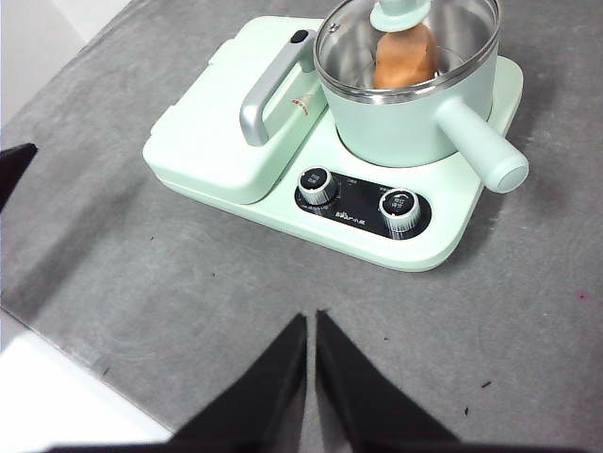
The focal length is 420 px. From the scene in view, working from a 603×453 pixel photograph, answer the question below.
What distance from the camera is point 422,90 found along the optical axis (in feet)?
1.07

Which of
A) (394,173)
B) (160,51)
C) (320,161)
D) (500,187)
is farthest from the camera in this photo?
(160,51)

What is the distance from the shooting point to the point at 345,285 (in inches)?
16.29

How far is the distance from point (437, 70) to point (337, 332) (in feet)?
1.12

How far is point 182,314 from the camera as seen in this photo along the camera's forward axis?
45.0 cm

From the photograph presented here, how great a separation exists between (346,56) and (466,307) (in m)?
0.25

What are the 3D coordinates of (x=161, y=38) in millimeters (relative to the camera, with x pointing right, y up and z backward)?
(-272, 345, -789)

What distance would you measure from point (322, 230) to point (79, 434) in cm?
30.5

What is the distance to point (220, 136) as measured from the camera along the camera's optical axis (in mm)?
455

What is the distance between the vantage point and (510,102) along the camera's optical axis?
0.41 m

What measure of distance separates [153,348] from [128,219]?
0.626 ft

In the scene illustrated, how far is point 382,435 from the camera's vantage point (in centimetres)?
6.7

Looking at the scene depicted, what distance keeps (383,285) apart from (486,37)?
228mm

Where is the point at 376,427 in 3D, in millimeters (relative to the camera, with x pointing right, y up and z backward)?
(11, -33, -69)

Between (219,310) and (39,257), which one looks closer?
(219,310)

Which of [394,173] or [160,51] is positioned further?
[160,51]

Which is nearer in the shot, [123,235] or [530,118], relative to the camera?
[530,118]

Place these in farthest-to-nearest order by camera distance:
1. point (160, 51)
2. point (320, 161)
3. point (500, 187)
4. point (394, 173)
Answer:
point (160, 51), point (320, 161), point (394, 173), point (500, 187)

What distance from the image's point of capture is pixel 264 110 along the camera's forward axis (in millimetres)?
427

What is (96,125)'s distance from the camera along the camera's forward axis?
0.69 meters

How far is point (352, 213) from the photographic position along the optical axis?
39.0 cm

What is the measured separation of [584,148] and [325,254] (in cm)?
27.6

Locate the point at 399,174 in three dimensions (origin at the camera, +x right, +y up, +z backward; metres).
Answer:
(0.085, 0.048, -0.399)
